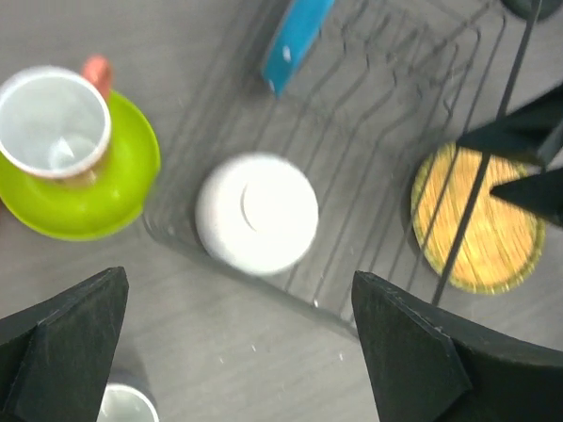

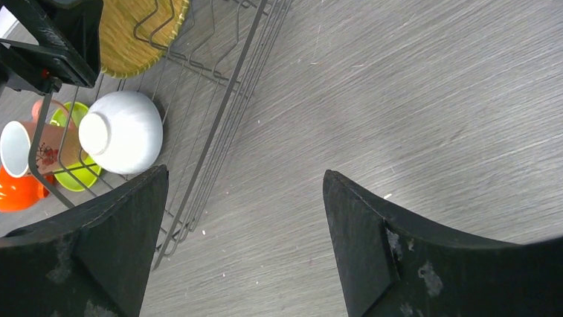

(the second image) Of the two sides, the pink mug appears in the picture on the left.
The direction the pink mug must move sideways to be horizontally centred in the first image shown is right.
